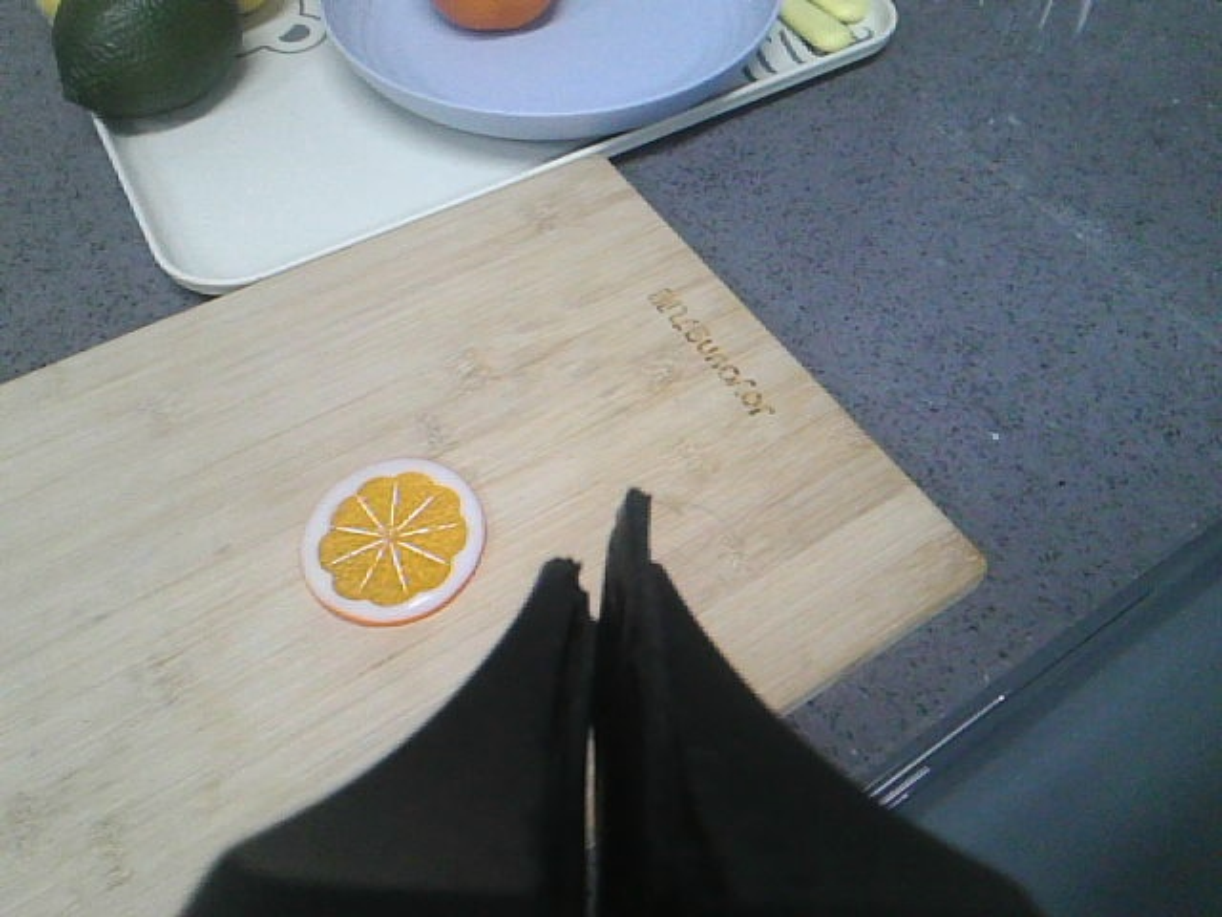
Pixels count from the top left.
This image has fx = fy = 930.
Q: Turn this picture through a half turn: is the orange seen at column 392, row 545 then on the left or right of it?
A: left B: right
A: B
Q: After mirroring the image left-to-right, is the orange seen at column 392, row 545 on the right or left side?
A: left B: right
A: B
